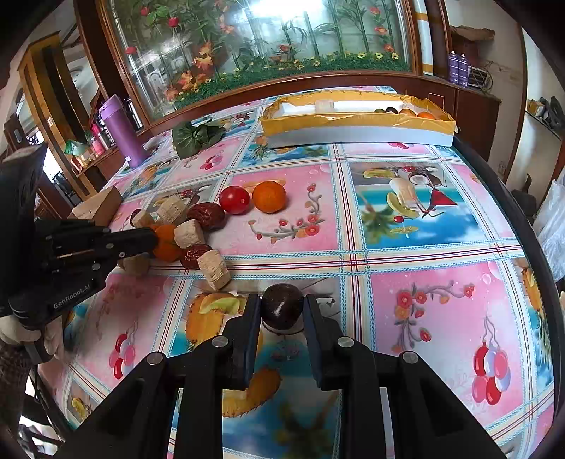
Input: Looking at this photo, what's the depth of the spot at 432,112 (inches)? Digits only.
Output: 9.9
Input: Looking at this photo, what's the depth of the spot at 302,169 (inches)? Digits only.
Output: 9.7
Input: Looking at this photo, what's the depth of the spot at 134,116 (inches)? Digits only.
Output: 46.3
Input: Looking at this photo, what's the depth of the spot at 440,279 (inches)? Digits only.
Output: 4.9
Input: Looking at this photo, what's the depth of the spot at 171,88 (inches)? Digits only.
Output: 40.6
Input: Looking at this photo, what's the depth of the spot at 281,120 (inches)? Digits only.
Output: 10.0
